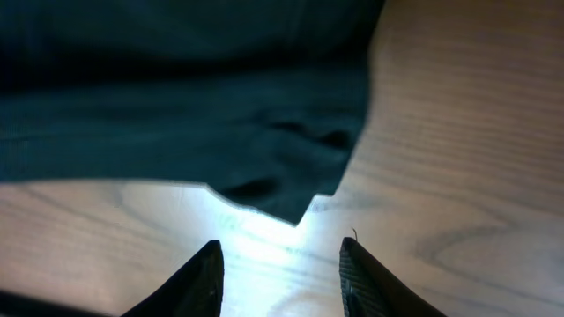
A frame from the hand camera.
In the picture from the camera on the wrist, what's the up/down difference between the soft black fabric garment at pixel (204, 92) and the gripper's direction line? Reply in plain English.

Target offset 0.036 meters up.

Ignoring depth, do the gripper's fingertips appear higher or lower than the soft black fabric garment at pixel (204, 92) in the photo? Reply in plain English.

In the photo, the gripper's fingertips appear lower than the soft black fabric garment at pixel (204, 92).

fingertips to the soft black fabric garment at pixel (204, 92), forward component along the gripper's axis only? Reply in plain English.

Around 0.096 meters to go.

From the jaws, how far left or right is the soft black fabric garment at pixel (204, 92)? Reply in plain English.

Close to 0.044 meters left.

